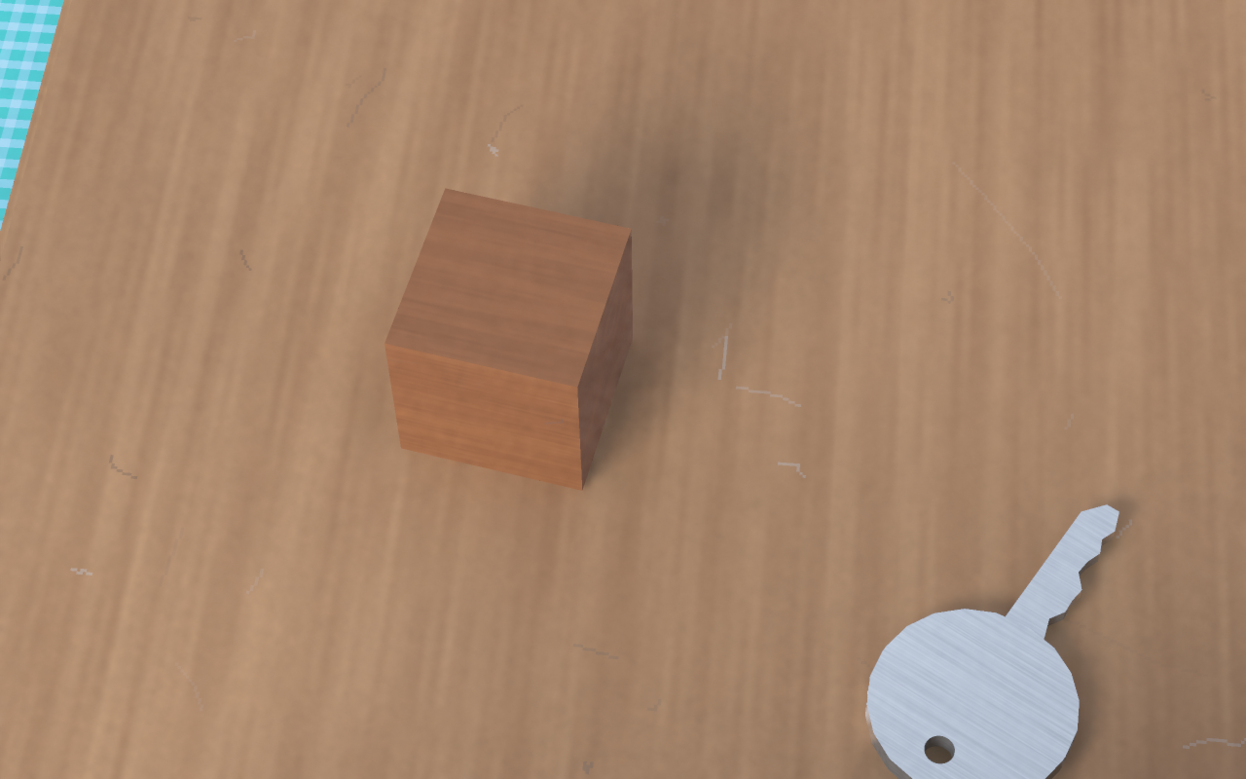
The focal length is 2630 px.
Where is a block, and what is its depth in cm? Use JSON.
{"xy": [512, 338], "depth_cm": 35.0}
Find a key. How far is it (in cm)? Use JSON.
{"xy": [987, 678], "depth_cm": 34.8}
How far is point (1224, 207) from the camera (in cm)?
39.3
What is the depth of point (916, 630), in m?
0.352
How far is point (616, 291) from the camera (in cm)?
35.9
